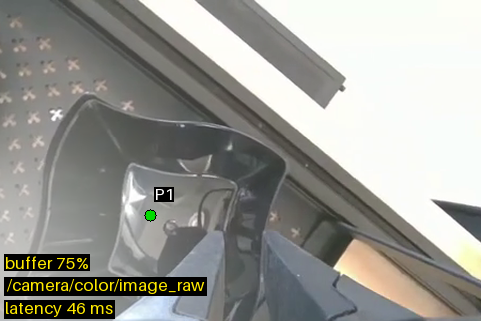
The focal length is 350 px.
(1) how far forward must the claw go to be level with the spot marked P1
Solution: About 2.3 inches, forward only.
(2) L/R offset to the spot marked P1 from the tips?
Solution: From here, 1.7 inches left.
